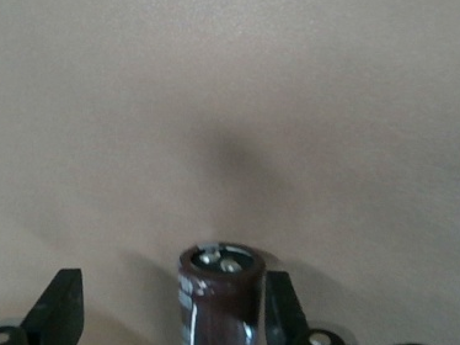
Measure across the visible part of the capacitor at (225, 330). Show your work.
Physical size: about 2.5 cm
Endpoints: (181, 330), (258, 330)
Size in pixels = 258 - 181 = 77 px
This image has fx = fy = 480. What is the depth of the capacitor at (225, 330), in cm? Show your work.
Distance from the camera = focal length * physical size / size in pixels = 480 * 2.5 / 77 = 15.6 cm
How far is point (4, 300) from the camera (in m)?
0.199
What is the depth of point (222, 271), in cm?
15.3
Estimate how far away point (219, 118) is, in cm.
16.7
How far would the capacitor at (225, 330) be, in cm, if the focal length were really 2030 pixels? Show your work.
Distance from the camera = focal length * physical size / size in pixels = 2030 * 2.5 / 77 = 65.9 cm
